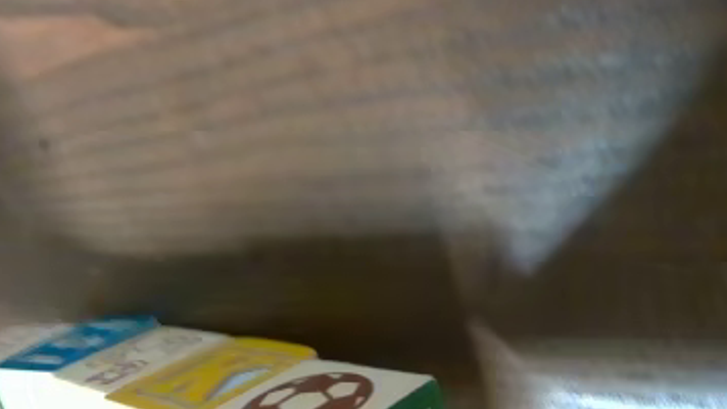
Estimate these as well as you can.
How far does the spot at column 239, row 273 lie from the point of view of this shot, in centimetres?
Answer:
14 cm
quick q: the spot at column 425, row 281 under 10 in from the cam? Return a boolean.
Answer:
true
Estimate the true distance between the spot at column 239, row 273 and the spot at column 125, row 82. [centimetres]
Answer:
5 cm
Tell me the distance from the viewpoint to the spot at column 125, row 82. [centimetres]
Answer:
14 cm
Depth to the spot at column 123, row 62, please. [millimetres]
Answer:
143 mm
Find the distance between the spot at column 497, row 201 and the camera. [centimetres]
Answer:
10 cm
